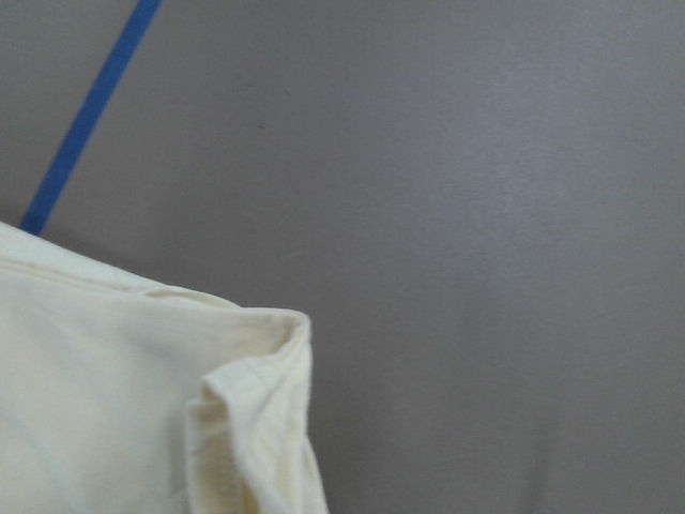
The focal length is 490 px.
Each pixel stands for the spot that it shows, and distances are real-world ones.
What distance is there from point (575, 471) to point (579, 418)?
23mm

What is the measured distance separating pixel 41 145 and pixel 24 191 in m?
0.02

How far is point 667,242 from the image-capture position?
0.24m

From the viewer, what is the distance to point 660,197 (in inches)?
9.47

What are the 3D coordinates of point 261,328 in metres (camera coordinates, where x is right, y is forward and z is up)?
(-0.034, 0.205, -0.030)

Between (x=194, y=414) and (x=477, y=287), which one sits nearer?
(x=194, y=414)

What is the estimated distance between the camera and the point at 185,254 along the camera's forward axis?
221 mm

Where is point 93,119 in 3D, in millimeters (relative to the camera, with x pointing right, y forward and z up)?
(-116, 229, 63)

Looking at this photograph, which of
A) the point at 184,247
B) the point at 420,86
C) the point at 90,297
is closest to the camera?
the point at 90,297

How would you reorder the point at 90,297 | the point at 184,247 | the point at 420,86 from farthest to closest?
1. the point at 420,86
2. the point at 184,247
3. the point at 90,297

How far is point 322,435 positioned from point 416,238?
3.80 inches

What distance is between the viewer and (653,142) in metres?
0.24

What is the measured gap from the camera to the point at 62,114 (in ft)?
0.75

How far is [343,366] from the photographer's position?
0.22m

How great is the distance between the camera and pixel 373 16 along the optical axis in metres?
0.25

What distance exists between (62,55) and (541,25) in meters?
0.24

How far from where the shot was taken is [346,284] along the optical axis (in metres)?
0.22

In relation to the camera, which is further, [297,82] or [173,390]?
[297,82]

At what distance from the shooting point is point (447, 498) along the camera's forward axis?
20.9 cm

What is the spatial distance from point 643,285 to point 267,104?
197 millimetres

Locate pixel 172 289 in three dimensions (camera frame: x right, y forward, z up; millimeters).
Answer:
(-72, 209, -14)

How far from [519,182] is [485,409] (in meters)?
0.11
